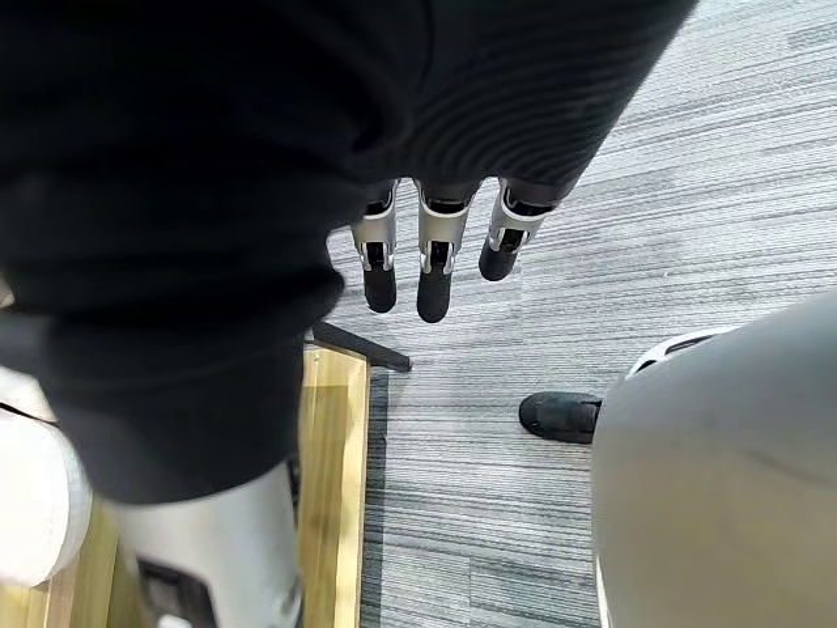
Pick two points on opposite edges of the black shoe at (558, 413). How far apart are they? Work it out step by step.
Actual span ≈ 6.1 cm
Edges: (554, 439), (562, 392)
Span in the image = √((562 − 554)² + (439 − 392)²) = 48 px
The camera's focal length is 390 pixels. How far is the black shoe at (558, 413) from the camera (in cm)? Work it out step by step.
Distance = focal length × actual span ÷ span in the image = 390 × 6.1 ÷ 48 = 49.6 cm
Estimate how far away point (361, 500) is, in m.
0.536
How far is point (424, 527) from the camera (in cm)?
58.1
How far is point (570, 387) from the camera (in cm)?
53.2
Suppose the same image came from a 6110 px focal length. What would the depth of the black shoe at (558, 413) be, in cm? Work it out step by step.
Distance = focal length × actual span ÷ span in the image = 6110 × 6.1 ÷ 48 = 776.5 cm
